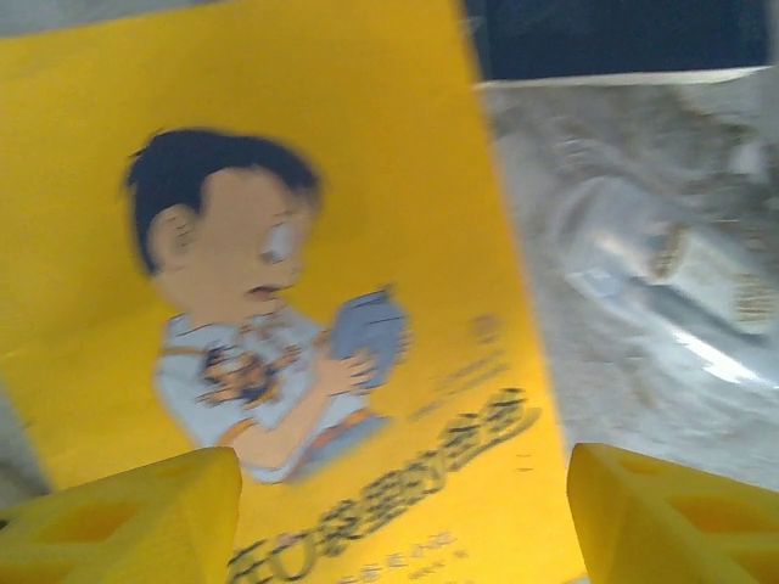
### Is the arm lined up on the blue book, give or take 40 millimetres?
Nope.

### Determine if the end effector, advanced 200 millimetres along its pointing direction, would still be short of the blue book.
Nope.

